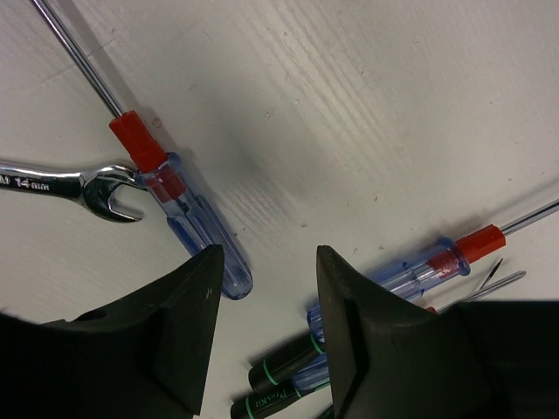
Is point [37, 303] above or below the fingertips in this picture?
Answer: Below
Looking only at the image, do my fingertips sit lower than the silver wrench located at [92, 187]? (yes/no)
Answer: Yes
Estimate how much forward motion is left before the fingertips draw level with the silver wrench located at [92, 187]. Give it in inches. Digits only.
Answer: 0.8
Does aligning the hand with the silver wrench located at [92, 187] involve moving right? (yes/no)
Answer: No
